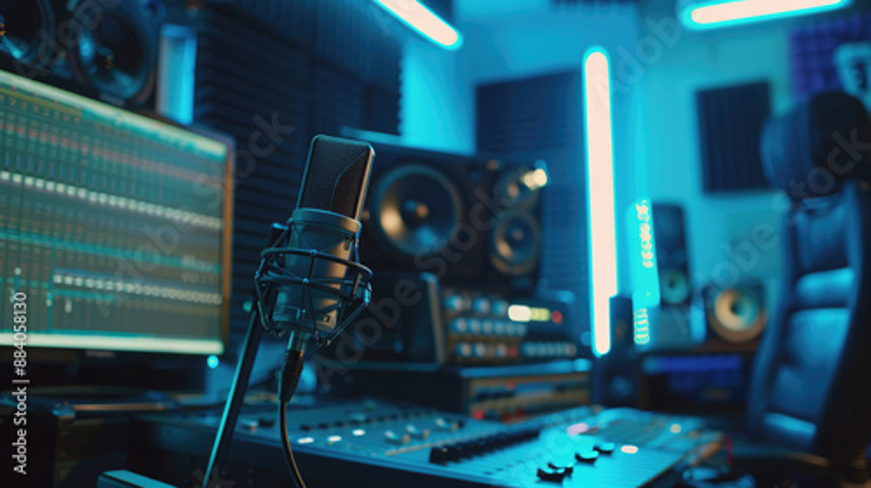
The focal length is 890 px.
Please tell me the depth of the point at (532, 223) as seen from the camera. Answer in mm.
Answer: It's about 1554 mm away.
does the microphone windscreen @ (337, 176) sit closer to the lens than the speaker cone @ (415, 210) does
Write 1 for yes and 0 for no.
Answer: 1
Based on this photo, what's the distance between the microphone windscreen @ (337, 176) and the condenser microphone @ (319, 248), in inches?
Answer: Approximately 2.7 in.
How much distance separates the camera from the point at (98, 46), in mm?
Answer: 1254 mm.
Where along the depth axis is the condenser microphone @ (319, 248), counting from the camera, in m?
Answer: The condenser microphone @ (319, 248) sits about 0.814 m away.
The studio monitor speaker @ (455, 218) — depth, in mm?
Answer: Estimated at 1432 mm.
